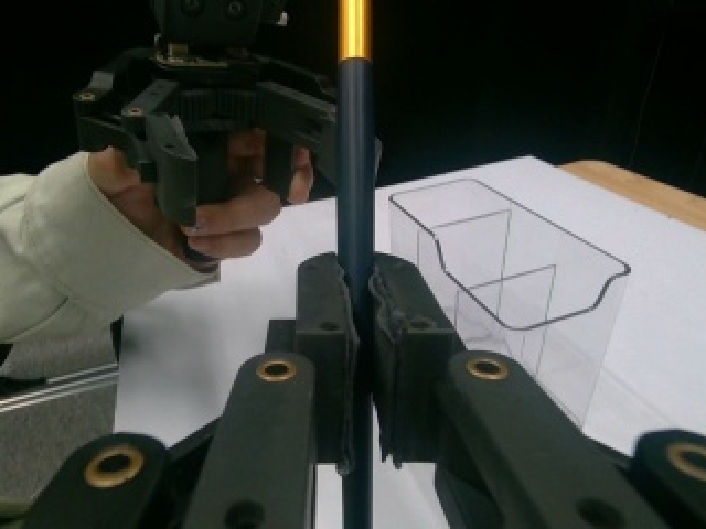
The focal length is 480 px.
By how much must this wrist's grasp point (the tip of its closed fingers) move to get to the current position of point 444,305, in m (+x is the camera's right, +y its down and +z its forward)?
(0.049, 0.015, 0.148)

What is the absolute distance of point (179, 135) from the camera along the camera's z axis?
0.500 feet

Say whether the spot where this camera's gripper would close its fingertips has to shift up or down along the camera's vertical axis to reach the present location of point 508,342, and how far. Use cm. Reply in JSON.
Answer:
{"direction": "down", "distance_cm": 2.7}

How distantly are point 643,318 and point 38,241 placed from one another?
15.32 inches

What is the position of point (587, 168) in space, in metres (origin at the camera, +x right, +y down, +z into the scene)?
(0.298, -0.123, 0.637)

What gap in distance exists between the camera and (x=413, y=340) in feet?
0.242

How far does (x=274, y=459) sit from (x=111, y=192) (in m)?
0.239

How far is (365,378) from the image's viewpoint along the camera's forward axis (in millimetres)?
89

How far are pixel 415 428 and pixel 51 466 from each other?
4.277 ft

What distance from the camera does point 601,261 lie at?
23.1cm

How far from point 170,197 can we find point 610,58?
4.623ft

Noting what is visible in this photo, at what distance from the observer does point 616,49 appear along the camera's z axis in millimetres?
1255

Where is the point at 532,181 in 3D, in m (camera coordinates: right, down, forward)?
(0.203, -0.094, 0.565)

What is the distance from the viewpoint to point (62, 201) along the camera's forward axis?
0.809 feet

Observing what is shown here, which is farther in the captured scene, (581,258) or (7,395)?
(7,395)

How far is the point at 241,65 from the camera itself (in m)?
0.220

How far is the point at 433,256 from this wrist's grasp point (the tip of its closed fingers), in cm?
15.3

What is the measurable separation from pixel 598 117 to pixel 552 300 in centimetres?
128.2

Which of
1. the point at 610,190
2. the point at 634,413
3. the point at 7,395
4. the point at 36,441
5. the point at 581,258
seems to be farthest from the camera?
the point at 7,395

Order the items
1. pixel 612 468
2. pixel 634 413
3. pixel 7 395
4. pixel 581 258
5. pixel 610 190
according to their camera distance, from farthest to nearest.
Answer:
pixel 7 395 → pixel 610 190 → pixel 634 413 → pixel 581 258 → pixel 612 468

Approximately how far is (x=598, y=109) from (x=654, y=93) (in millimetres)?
144

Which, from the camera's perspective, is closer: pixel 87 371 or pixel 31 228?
pixel 31 228

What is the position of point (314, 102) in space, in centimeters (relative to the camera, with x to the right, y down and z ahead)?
(-1.7, -7.0, 20.7)

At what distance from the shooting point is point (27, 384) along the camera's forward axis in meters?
1.268

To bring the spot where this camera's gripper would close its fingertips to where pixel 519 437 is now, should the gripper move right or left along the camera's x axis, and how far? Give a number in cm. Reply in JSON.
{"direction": "right", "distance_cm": 2.0}

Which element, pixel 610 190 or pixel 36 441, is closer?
pixel 610 190

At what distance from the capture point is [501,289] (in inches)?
11.31
